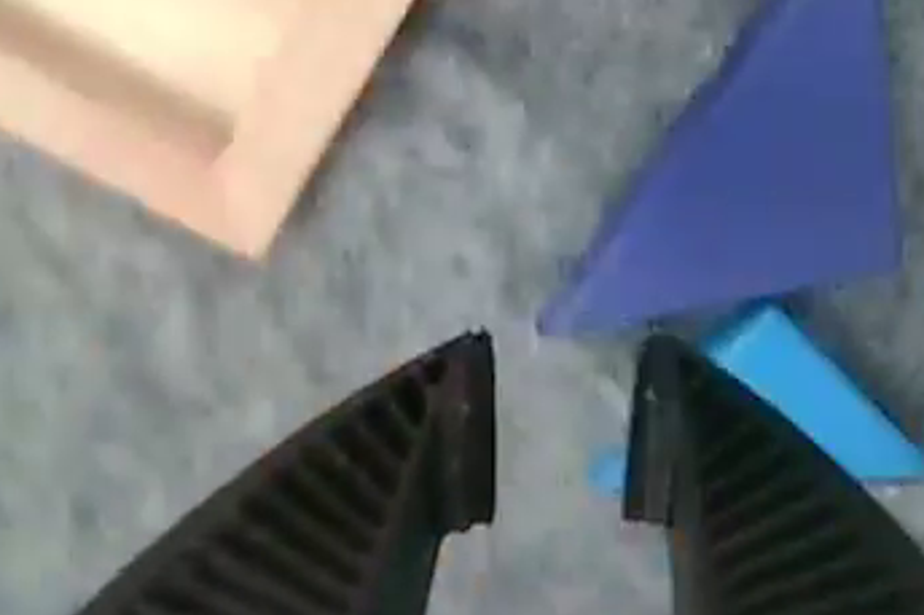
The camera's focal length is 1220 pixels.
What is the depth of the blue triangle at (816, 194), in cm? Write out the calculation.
Physical size ≈ 3.2 cm
Opposite edges: (691, 100), (899, 256)
Size in the image = √((899 − 691)² + (256 − 100)²) = 260 px
Depth = focal length × physical size ÷ size in the image = 1220 × 3.2 ÷ 260 = 15.0 cm
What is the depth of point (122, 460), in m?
0.17
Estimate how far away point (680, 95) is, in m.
0.15
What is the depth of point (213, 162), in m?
0.14
